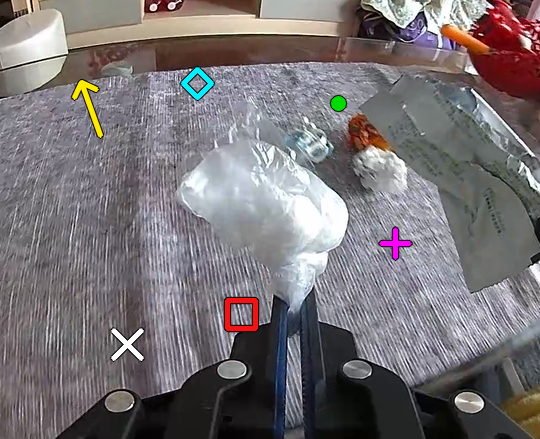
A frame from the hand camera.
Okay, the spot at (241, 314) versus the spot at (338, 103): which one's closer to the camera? spot at (241, 314)
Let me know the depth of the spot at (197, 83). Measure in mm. 396
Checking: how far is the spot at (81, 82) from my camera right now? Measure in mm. 387
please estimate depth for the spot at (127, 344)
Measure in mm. 202
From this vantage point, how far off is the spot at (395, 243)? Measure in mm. 272
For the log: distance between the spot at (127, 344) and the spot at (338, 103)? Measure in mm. 333
